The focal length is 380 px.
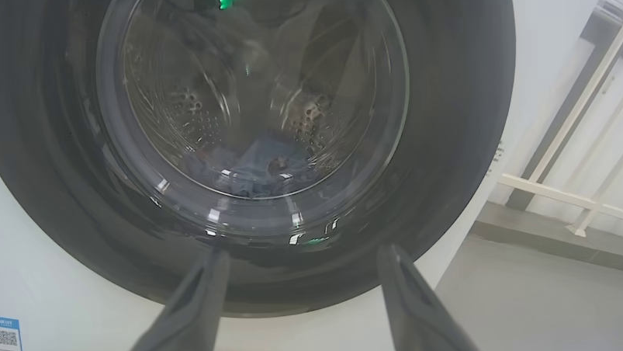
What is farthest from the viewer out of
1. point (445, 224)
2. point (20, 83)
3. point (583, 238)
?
point (583, 238)

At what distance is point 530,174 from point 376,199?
1567 mm

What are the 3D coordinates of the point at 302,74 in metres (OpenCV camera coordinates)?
(-0.008, -0.098, 0.388)

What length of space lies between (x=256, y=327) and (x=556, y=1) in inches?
20.03

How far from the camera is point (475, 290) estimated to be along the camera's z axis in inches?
44.46

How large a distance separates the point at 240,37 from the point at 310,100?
0.293ft

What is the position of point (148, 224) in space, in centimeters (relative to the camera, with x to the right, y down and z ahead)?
(-17.0, 5.2, 39.6)

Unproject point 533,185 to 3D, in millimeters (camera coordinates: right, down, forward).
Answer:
(986, 48, 1647)

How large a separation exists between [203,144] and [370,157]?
18.0cm

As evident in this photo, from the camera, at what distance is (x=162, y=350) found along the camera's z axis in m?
0.068

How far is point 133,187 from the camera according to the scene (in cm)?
39.0

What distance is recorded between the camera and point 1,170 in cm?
34.2

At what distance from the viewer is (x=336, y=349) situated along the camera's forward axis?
54.4cm

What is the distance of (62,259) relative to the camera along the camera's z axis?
418mm

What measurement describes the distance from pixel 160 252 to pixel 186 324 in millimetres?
358

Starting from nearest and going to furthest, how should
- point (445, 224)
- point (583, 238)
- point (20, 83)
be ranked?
point (20, 83)
point (445, 224)
point (583, 238)

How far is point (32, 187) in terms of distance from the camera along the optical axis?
351 millimetres

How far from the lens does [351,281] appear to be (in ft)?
1.445

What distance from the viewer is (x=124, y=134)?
38.8 cm

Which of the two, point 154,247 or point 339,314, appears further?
point 339,314

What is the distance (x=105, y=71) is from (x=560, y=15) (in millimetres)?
448

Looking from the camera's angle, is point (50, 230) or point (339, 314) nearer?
point (50, 230)

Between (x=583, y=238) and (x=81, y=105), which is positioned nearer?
(x=81, y=105)
